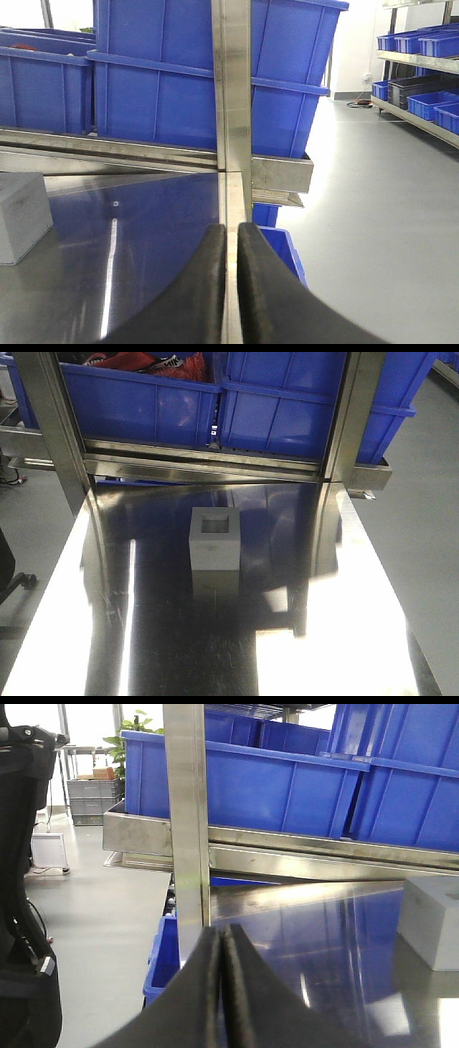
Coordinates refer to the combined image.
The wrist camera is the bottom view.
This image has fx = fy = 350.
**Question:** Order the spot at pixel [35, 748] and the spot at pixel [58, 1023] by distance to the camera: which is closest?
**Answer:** spot at pixel [35, 748]

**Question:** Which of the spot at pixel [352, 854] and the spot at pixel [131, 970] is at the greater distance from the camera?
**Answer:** spot at pixel [131, 970]

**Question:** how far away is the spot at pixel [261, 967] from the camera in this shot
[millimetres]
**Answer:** 90

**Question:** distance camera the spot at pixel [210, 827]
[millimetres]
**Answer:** 658

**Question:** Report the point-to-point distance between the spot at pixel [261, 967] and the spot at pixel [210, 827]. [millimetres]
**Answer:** 575

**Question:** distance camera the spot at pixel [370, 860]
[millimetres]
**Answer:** 697

